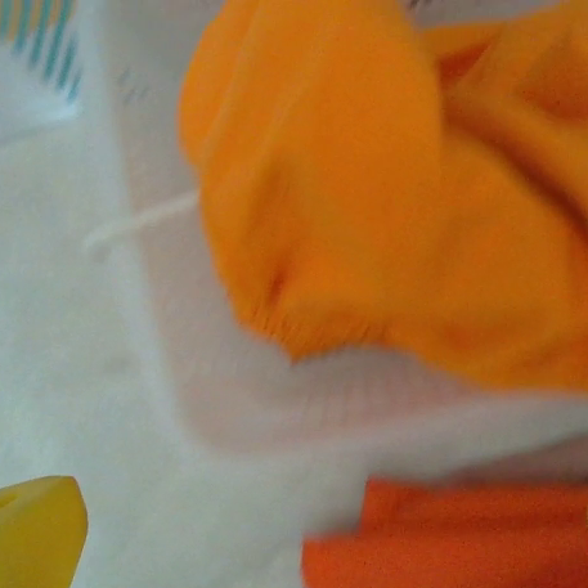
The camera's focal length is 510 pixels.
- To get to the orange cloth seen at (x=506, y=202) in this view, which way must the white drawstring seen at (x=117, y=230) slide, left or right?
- Right
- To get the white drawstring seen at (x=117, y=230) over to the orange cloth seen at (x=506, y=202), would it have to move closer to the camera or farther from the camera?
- Closer
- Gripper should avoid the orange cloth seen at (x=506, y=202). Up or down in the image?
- Down
